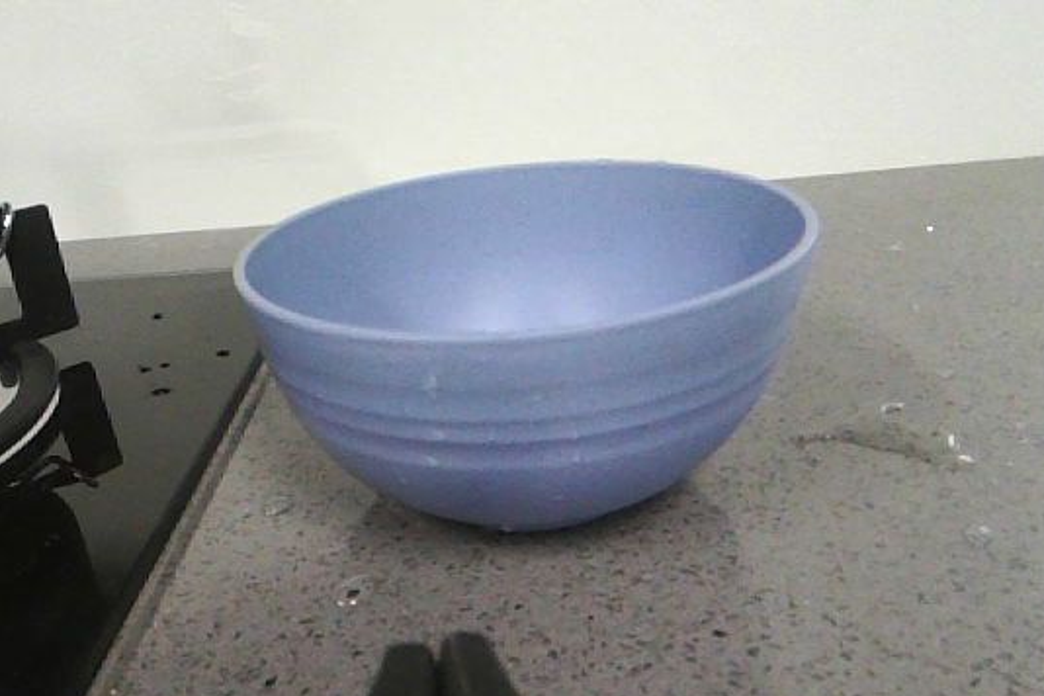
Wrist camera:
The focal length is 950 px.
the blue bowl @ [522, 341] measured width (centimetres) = 12.1
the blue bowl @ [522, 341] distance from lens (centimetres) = 19.0
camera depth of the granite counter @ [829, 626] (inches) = 8.5
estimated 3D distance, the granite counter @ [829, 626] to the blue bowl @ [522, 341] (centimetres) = 9.8
